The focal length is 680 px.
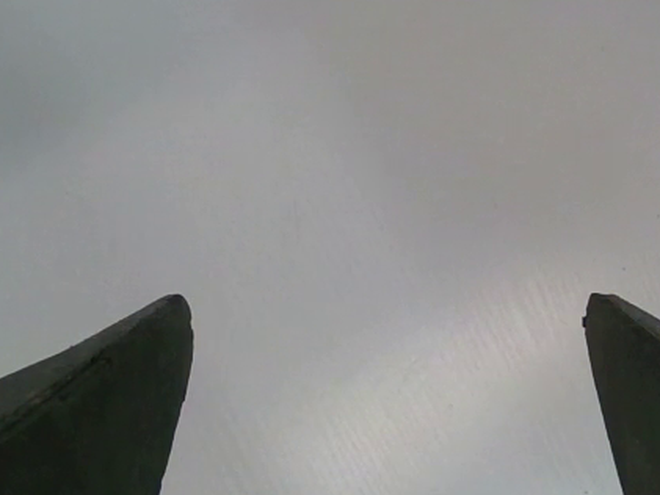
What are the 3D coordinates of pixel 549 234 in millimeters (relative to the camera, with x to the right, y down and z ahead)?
(110, -7, 328)

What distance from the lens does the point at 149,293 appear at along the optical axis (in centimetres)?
26.8

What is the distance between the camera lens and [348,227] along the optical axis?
29.3 centimetres

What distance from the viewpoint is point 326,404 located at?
0.29 meters

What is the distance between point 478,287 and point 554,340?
0.172 feet

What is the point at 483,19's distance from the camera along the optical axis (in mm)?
313

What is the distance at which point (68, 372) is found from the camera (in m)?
0.10

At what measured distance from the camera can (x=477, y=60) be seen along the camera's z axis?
312mm

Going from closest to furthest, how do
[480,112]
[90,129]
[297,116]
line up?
[90,129]
[297,116]
[480,112]

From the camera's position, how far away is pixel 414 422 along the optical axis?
306 millimetres

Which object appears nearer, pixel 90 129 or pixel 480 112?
pixel 90 129

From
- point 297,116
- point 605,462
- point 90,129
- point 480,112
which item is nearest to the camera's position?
point 90,129

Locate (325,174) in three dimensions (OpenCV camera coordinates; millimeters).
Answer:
(-1, -31, 290)

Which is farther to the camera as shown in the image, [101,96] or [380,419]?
[380,419]

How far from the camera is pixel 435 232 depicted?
30.8 cm

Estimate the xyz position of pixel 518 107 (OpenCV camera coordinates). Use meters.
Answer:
(0.092, -0.068, 0.320)

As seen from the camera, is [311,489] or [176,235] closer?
[176,235]

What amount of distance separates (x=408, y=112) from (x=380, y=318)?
93 mm

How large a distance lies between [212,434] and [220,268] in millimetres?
66

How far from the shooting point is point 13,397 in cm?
9.4

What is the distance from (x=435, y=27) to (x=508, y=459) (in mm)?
209

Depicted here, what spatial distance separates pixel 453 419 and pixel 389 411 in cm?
3.4

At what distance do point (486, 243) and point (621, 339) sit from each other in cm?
19.5
